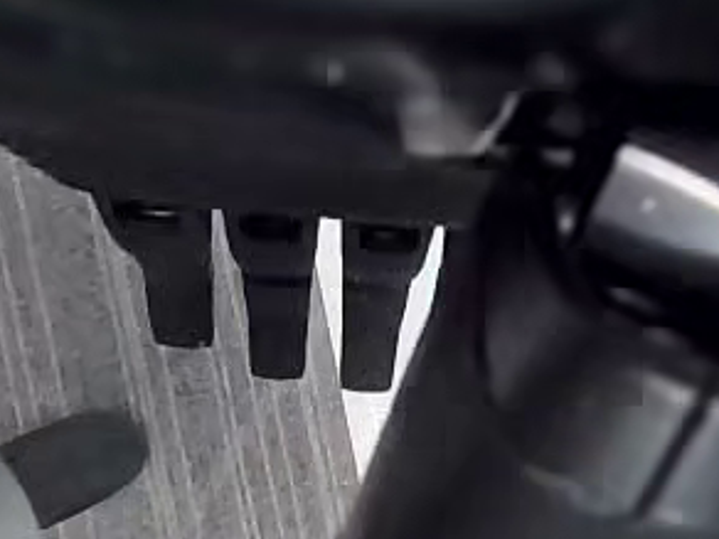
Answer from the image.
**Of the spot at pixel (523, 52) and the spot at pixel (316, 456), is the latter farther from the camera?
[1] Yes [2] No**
[1]

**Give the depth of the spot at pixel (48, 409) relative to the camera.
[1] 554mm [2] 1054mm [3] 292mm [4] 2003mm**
[1]

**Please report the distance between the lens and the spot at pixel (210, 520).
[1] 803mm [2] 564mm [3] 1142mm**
[2]

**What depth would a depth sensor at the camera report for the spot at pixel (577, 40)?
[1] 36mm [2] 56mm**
[2]

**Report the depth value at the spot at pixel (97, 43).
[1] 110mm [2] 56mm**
[2]

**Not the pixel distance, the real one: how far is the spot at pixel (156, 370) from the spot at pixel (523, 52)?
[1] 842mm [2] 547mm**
[2]

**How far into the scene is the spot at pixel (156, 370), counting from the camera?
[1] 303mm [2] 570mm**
[2]

